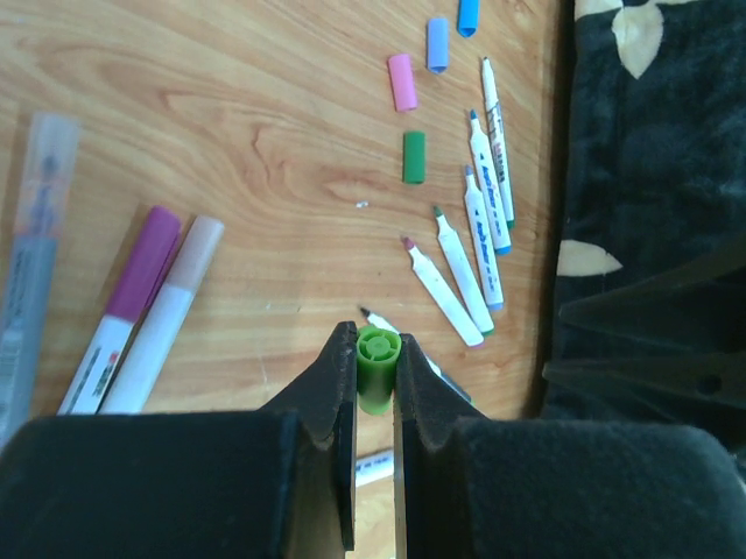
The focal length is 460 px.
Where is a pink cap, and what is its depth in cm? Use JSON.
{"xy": [400, 63], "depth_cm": 26.0}
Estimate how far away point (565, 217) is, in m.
0.416
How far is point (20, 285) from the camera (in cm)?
13.4
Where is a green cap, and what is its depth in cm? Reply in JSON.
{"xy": [379, 346], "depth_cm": 12.5}
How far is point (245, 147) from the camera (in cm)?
19.8
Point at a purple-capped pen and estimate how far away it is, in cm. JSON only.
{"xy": [152, 255], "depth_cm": 16.1}
